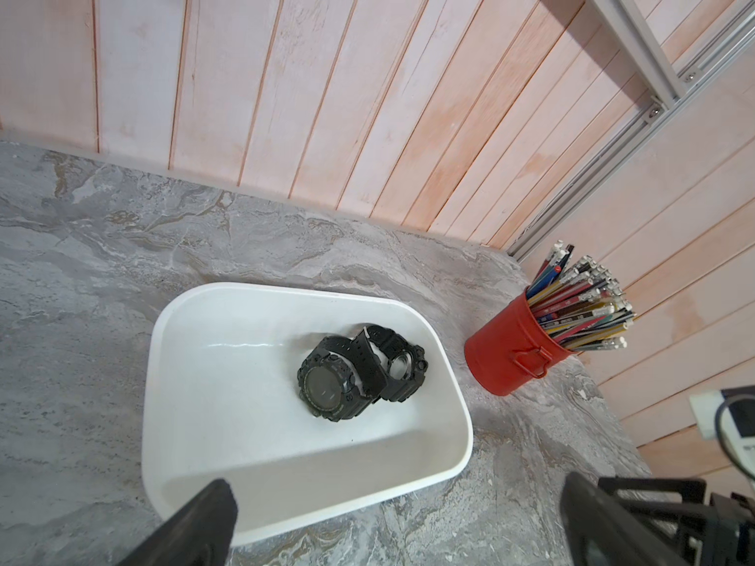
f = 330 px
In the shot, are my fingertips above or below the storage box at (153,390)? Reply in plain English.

The fingertips appear below the storage box at (153,390) in the shot.

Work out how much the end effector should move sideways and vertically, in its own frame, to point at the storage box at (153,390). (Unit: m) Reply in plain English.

Aligning the claw with the storage box at (153,390) in the gripper's frame takes 0.136 m left and 0.036 m down.

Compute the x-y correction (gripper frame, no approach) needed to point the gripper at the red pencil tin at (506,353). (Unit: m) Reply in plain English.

Aligning the claw with the red pencil tin at (506,353) in the end effector's frame takes 0.133 m right and 0.146 m down.

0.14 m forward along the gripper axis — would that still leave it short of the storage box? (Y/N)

N

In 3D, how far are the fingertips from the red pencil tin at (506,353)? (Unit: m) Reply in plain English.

The red pencil tin sits 0.335 m from the gripper's fingertips.

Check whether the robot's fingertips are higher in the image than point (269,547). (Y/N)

Y.

